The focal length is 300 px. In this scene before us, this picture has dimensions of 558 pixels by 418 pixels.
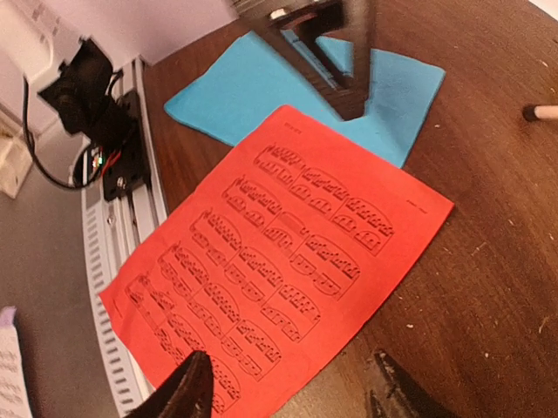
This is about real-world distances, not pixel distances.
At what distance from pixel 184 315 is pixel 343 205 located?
0.17m

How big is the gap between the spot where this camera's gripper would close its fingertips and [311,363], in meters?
0.14

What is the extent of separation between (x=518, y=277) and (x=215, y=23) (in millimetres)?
591

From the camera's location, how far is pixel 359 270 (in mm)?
228

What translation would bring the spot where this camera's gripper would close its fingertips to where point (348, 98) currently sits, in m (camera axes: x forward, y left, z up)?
(0.046, -0.031, 0.108)

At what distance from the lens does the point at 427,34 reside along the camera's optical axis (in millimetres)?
327

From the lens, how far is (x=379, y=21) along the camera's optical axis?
14.04 inches

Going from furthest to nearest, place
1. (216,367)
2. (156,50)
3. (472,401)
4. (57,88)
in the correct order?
(156,50)
(57,88)
(472,401)
(216,367)

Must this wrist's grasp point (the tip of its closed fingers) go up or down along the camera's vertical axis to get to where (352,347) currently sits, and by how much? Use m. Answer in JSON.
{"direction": "down", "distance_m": 0.055}

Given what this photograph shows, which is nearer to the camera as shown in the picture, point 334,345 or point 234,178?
point 334,345

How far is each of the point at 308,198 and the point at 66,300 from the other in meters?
0.31

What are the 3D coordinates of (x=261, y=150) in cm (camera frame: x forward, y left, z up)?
(30.0, 2.3, 5.8)

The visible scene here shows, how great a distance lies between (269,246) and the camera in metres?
0.26

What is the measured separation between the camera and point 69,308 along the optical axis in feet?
0.91

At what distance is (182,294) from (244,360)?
3.27 inches

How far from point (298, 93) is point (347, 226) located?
0.17m

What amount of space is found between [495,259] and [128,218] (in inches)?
14.75

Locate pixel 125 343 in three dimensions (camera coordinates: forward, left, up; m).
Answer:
(0.239, 0.153, -0.133)

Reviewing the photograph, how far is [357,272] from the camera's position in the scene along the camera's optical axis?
0.23 metres

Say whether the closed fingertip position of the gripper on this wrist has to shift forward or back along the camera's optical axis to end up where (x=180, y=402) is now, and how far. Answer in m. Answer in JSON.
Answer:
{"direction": "back", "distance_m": 0.033}

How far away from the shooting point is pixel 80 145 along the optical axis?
1.309 ft

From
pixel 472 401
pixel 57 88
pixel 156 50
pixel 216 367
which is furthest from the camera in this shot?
pixel 156 50

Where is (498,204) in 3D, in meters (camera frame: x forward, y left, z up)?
(0.220, -0.195, 0.002)

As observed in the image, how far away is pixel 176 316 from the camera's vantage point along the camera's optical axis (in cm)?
24.6

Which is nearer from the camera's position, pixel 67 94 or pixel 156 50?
pixel 67 94

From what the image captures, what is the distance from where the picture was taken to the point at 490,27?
1.022ft

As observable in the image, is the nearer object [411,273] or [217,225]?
[411,273]
